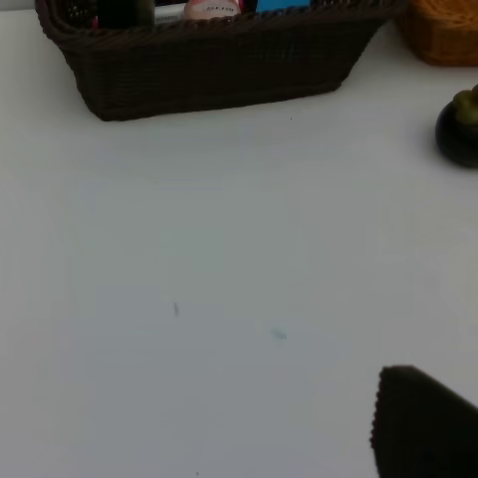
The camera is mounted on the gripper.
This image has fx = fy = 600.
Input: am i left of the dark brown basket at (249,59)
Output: Yes
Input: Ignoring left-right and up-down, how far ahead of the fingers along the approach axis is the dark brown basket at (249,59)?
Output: 39.8 centimetres
